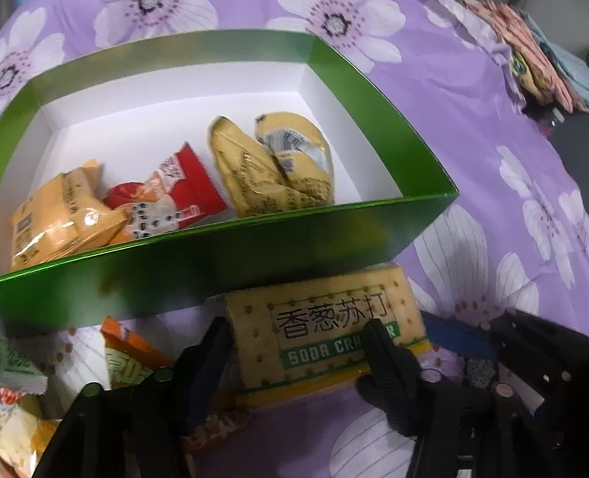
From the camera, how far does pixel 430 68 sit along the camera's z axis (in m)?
0.351

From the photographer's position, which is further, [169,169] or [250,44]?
[250,44]

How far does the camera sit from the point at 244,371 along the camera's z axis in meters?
0.095

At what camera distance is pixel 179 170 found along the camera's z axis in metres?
0.139

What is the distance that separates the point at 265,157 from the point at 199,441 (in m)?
0.139

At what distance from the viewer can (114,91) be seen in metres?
0.168

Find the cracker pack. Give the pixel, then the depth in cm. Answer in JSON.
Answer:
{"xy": [328, 339], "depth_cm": 11.1}

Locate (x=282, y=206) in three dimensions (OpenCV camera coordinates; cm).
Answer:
(-0.6, -1.5, 12.4)

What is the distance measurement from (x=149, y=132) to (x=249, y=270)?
0.159 metres

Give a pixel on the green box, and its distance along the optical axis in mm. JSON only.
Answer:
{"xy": [223, 261], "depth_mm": 91}

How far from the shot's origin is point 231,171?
122mm

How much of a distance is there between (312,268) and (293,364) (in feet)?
0.149

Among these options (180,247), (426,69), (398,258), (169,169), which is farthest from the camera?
(426,69)

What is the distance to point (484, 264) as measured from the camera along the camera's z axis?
0.586 ft

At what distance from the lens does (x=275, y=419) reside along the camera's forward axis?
0.341ft

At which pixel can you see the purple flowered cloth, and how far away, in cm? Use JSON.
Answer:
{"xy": [454, 101], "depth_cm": 34.6}

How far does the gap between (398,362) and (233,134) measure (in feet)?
0.393

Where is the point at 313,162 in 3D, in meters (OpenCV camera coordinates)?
(0.009, -0.038, 0.128)

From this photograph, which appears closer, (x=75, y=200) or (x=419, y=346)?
(x=75, y=200)

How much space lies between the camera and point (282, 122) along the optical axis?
5.17 inches
